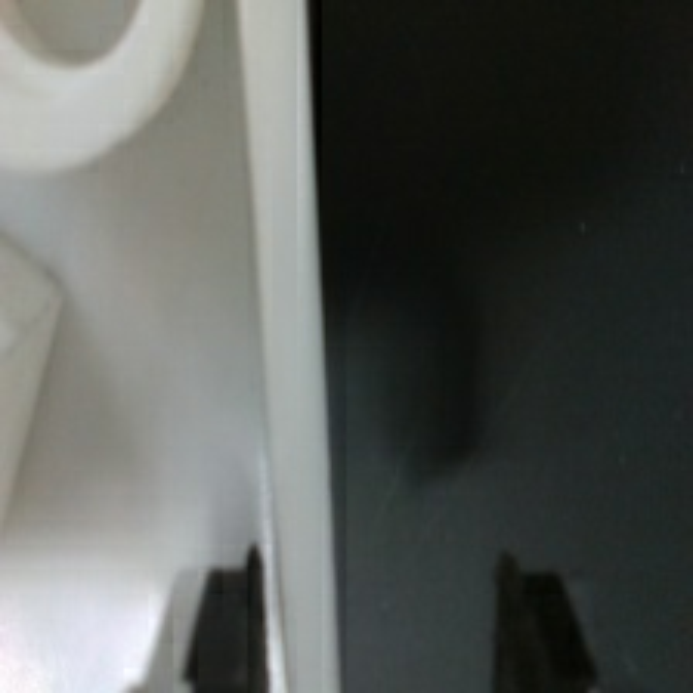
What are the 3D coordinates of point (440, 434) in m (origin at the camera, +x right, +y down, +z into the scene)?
(0.018, 0.011, 0.098)

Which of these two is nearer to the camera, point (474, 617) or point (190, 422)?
point (190, 422)

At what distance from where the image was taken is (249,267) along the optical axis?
8.2cm

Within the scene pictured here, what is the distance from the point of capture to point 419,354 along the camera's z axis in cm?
9.4

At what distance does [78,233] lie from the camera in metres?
0.075

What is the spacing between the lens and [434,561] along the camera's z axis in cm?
10.2

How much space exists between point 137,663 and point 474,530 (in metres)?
0.067

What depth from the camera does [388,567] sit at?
0.100 m

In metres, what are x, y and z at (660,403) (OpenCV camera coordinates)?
(0.069, 0.008, 0.110)

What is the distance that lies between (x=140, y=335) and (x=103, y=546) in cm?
2.2

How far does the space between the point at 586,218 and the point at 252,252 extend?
6.6 centimetres

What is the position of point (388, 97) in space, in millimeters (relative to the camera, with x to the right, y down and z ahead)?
(6, -24, 85)

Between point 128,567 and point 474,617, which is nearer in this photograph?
point 128,567

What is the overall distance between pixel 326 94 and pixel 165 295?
32 mm

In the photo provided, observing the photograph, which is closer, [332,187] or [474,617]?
[332,187]

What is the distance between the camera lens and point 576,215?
9.7 cm

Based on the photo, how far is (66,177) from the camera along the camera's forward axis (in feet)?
0.242

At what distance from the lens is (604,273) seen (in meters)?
0.101

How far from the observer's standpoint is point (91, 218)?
75 mm

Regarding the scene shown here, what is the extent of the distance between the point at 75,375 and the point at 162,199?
2.1 centimetres

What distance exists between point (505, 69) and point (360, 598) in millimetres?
64
